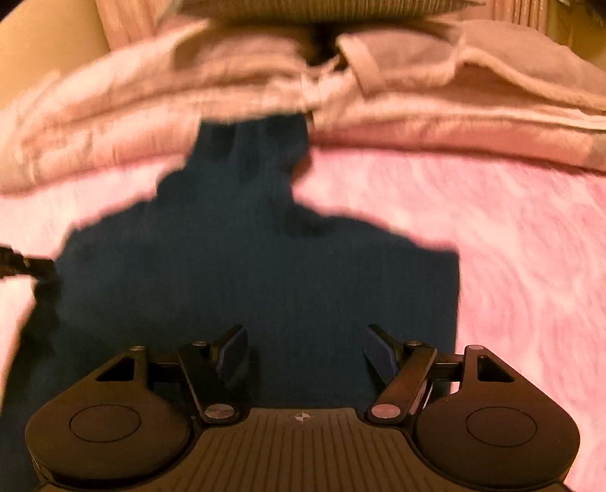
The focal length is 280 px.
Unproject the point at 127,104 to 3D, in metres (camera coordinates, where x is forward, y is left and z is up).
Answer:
(0.347, 0.290, 0.261)

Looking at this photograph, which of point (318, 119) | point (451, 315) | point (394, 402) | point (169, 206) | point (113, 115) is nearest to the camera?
point (394, 402)

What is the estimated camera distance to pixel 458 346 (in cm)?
15.3

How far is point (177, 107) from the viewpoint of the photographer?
32.8cm

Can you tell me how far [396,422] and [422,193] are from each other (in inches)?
9.22

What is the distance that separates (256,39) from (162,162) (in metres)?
0.212

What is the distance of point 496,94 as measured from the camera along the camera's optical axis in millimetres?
251

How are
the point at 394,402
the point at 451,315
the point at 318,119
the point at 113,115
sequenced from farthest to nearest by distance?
the point at 113,115 > the point at 318,119 > the point at 451,315 > the point at 394,402

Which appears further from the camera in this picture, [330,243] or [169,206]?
[169,206]

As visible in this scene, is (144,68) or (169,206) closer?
(169,206)

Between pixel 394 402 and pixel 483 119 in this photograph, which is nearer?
pixel 394 402

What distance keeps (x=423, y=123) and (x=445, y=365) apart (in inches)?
12.08

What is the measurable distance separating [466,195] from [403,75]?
16.5 cm

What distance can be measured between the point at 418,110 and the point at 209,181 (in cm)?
25.4

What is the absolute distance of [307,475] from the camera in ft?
0.129

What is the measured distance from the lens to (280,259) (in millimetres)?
198

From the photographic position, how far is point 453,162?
0.272 meters

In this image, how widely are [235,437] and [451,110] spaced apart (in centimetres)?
37.5

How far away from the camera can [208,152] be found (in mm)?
291

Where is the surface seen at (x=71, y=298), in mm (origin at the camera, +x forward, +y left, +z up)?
(199, 219, -35)

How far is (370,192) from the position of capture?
250mm

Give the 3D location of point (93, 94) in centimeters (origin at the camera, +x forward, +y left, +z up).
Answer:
(33.3, 37.3, 30.0)

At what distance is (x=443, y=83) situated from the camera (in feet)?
0.860
